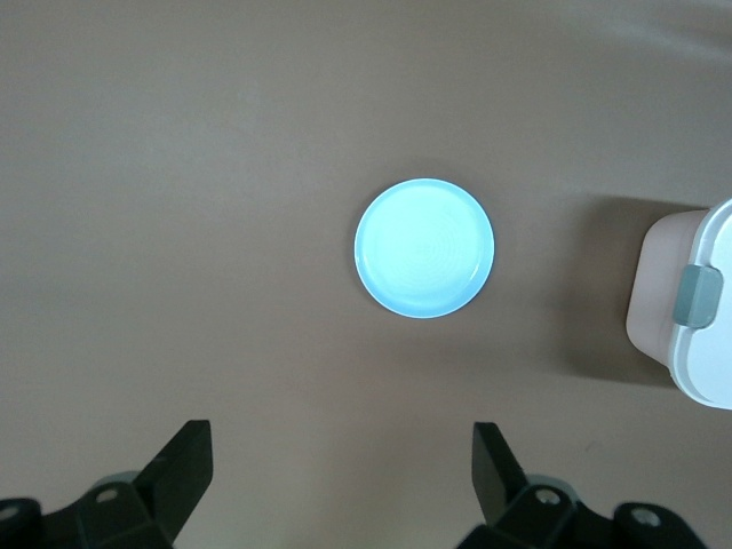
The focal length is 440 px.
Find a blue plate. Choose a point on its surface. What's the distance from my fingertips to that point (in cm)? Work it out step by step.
Where the fingertips would meet: pixel (341, 447), depth ~ 16.4 cm
Blue plate: pixel (426, 248), depth ~ 59.9 cm
Forward = object depth - fingertip depth = 59.9 - 16.4 = 43.5 cm
Right of the fingertips ~ 8.6 cm
Down from the fingertips ~ -10.4 cm
Straight-line distance = sqrt(forward**2 + right**2 + down**2) = sqrt(43.5**2 + 8.6**2 + (-10.4)**2) = 45.5 cm
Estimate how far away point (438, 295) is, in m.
0.608
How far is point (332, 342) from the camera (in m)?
0.621
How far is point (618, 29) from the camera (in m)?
0.569
